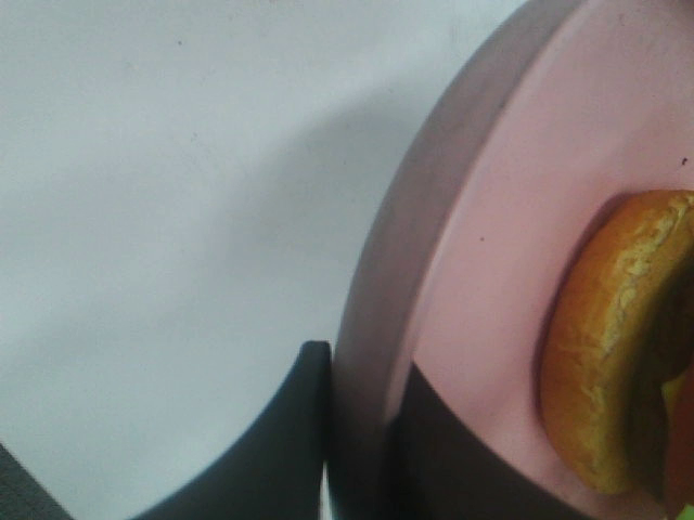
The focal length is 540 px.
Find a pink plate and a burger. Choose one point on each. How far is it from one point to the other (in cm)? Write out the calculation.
Pink plate: pixel (488, 217), depth: about 12.7 cm
Burger: pixel (607, 359), depth: about 13.9 cm
Difference in the image plane: about 4.9 cm
Depth difference = 13.9 - 12.7 = 1.2 cm
Distance = sqrt(difference in the image plane^2 + depth difference^2) = sqrt(4.9^2 + 1.2^2) = 5.0 cm
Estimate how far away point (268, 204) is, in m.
0.274
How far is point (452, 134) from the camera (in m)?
0.088
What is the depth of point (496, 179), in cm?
12.4
